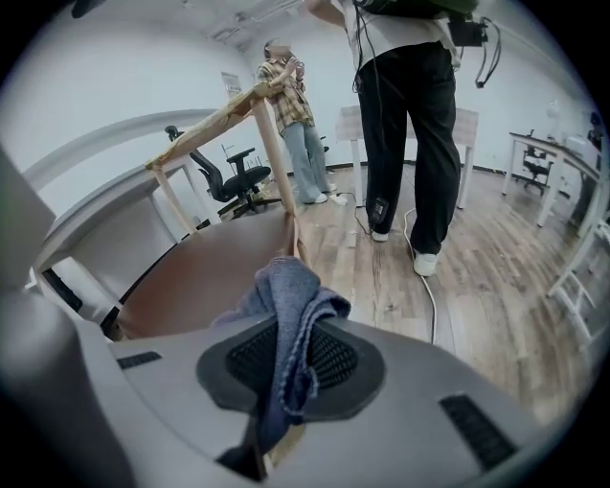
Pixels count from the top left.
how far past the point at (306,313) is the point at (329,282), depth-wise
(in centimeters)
56.4
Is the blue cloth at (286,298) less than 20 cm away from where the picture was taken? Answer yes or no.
yes
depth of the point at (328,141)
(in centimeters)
244.7
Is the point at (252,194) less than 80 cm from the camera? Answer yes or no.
no
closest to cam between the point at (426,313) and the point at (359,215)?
point at (426,313)
